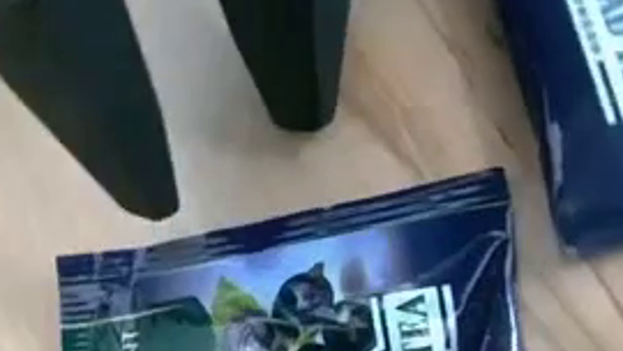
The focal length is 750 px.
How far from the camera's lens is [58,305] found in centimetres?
12.5

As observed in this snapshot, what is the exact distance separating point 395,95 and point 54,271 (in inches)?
2.57

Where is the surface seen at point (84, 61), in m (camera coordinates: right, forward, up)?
(-0.026, 0.087, 0.013)

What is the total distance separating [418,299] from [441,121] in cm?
2.8

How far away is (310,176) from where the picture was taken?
0.119 meters

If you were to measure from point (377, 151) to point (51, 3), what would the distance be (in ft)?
0.178

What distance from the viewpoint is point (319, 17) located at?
10.7 cm

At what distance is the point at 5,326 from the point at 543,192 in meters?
0.092

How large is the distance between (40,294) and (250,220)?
4.1 cm

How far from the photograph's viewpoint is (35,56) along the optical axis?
86mm

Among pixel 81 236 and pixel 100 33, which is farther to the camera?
pixel 81 236

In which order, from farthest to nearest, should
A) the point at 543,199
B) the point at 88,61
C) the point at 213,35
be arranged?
the point at 213,35, the point at 543,199, the point at 88,61

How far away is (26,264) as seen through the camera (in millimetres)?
129

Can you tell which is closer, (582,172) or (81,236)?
(582,172)

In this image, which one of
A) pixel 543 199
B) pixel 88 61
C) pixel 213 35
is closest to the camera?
pixel 88 61

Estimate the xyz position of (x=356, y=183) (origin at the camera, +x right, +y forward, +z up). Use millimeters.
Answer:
(7, 117, -2)

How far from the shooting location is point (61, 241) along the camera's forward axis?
0.129m

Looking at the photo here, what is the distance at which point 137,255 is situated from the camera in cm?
12.2

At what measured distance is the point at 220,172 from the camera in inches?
4.88

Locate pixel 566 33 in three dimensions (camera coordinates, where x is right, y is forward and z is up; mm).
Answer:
(36, 110, 20)

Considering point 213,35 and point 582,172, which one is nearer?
point 582,172

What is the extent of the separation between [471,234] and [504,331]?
0.014m

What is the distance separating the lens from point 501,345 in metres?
0.102
